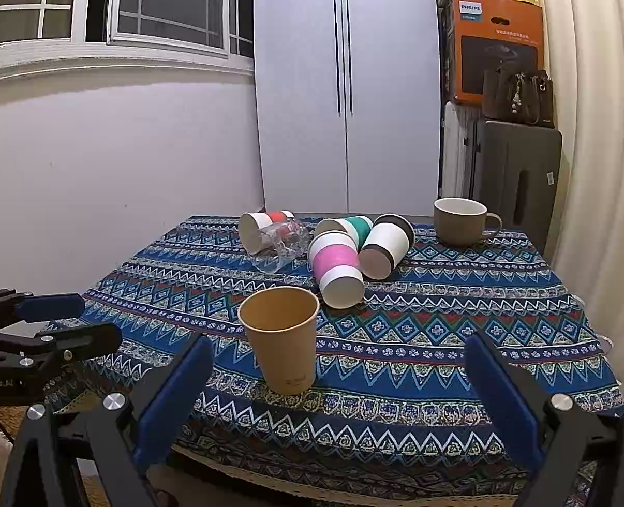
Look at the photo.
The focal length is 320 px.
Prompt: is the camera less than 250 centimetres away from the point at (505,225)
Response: Yep.

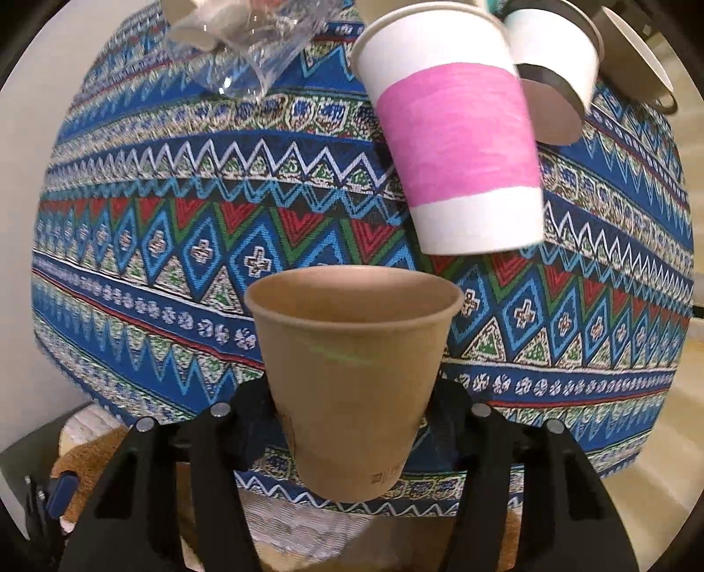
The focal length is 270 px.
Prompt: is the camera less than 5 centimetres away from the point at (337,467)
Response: Nope.

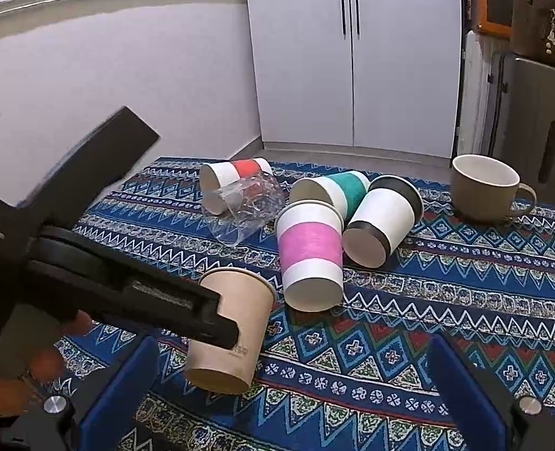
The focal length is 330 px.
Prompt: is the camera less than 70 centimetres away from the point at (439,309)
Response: Yep.

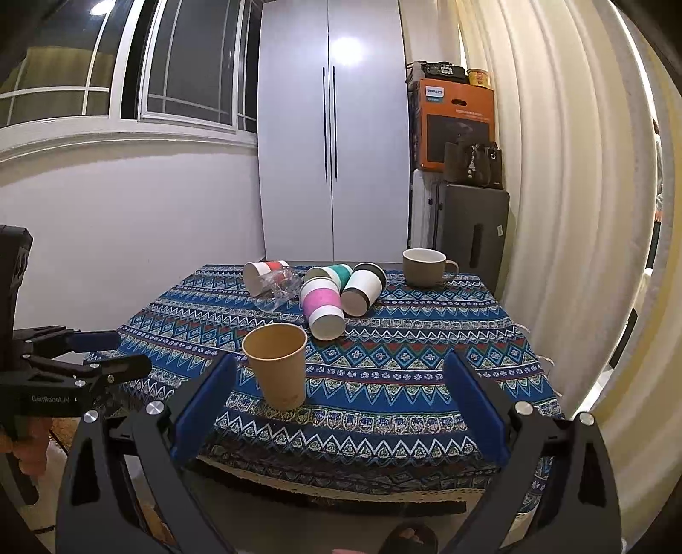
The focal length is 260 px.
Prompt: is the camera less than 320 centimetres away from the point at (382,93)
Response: Yep.

